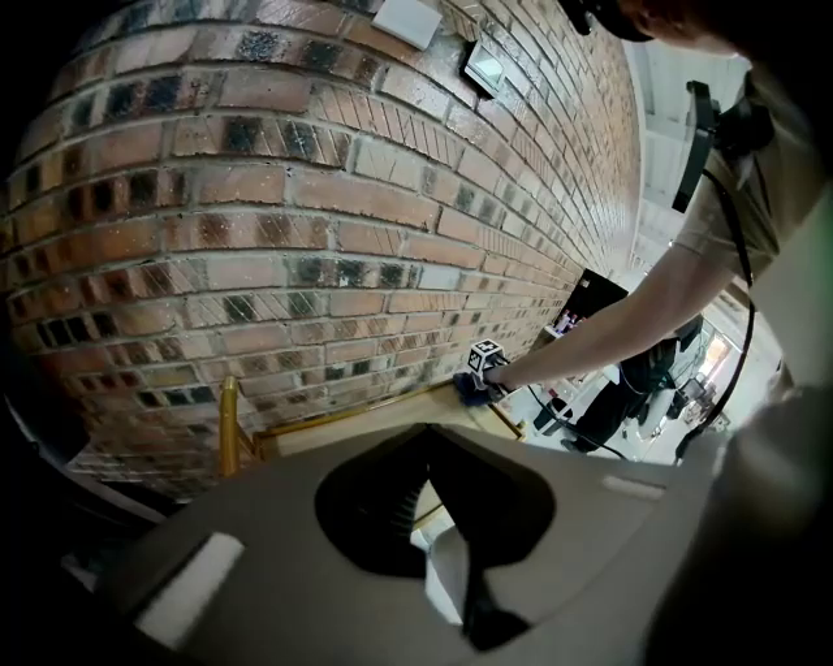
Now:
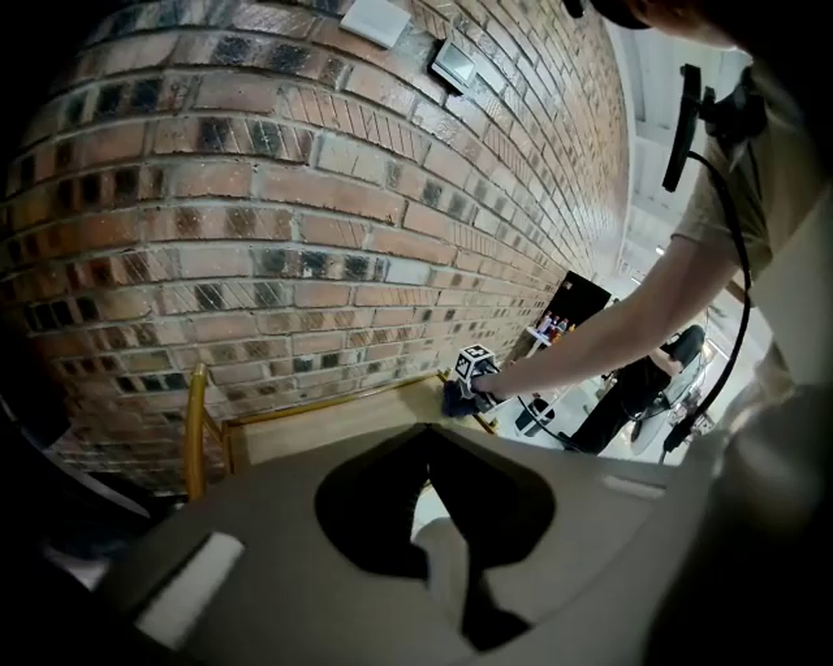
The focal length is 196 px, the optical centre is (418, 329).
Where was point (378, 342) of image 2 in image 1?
[407, 348]
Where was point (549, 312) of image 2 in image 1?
[567, 311]
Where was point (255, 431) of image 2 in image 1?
[288, 441]
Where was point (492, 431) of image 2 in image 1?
[520, 433]
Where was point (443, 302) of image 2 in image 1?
[470, 305]
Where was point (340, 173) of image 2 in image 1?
[377, 179]
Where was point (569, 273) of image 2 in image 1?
[586, 271]
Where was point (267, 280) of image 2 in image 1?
[302, 290]
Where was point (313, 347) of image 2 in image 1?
[345, 356]
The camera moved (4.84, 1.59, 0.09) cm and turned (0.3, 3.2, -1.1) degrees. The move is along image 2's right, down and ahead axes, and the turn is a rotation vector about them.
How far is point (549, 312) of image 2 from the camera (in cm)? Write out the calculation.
Same point in image 1: (567, 311)
Lens distortion: too large to triangulate
Depth by eye ≈ 121.3 cm
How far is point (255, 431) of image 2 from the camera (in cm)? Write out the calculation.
Same point in image 1: (288, 441)
Lens distortion: too large to triangulate
Depth by eye ≈ 31.4 cm
